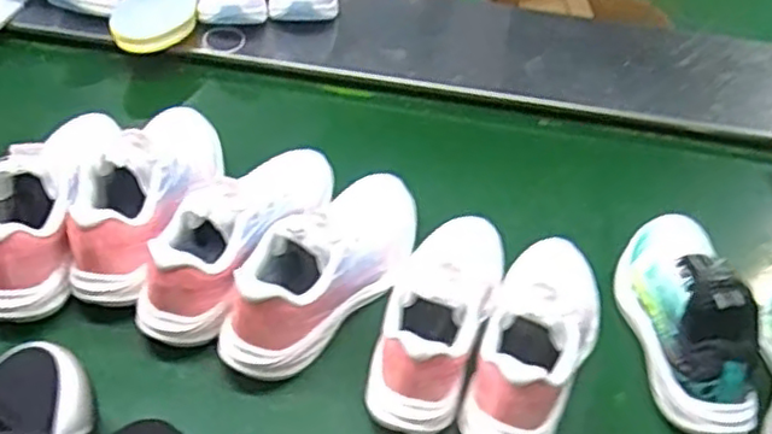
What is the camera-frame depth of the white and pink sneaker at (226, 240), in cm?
71.5
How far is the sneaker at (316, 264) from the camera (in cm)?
70.0
